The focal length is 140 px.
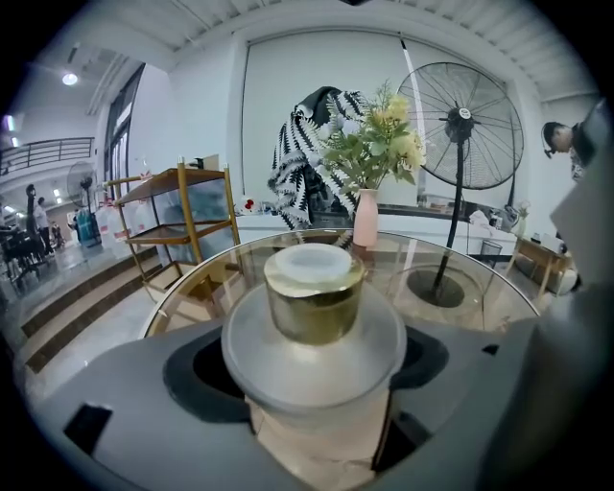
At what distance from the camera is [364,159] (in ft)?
0.867

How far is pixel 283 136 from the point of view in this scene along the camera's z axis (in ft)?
2.097

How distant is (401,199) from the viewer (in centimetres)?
115.1

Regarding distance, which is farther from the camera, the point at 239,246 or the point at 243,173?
the point at 243,173

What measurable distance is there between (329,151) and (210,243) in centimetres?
116.6

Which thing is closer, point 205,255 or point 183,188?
point 183,188

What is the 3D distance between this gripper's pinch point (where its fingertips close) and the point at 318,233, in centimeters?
35.3

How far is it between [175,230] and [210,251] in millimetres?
423

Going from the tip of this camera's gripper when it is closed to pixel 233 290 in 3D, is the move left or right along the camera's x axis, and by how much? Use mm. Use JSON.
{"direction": "left", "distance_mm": 119}

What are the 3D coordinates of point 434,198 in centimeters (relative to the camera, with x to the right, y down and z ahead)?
(118.6, -42.7, 108.6)

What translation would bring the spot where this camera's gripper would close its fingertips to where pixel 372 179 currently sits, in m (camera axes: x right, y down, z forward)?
(0.128, -0.190, 0.169)

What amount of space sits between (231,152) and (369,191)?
1399mm

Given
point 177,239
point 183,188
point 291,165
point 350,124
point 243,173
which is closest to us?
point 350,124

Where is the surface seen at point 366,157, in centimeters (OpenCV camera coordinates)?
(11.6, -17.5, 25.7)

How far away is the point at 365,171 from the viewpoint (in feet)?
0.922

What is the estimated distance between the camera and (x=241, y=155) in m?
1.249

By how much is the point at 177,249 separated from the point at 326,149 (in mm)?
1143

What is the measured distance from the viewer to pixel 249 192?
4.455 ft

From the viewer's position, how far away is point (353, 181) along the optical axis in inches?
12.74

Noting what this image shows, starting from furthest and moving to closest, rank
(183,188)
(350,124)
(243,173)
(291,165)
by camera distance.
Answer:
(243,173), (291,165), (183,188), (350,124)

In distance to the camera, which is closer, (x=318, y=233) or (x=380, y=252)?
(x=380, y=252)

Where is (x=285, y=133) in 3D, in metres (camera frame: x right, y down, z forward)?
(-0.119, -0.561, 0.626)

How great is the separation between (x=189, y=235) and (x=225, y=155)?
1084mm

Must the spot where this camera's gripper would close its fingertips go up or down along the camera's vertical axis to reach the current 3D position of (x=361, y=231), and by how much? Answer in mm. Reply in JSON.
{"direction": "up", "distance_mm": 82}

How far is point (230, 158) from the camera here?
3.699ft

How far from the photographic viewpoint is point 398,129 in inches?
7.53

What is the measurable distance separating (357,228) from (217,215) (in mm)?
1155
